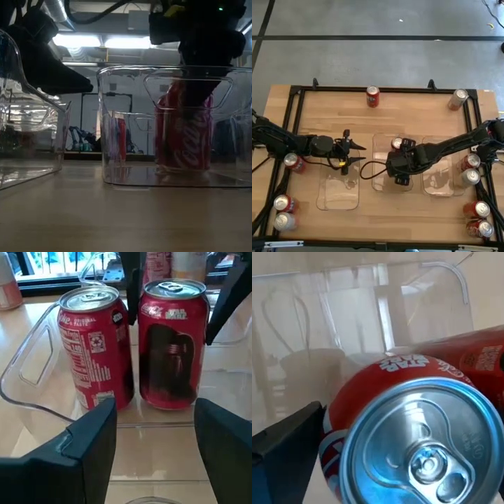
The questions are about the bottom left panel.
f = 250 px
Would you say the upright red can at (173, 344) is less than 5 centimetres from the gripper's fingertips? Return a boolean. false
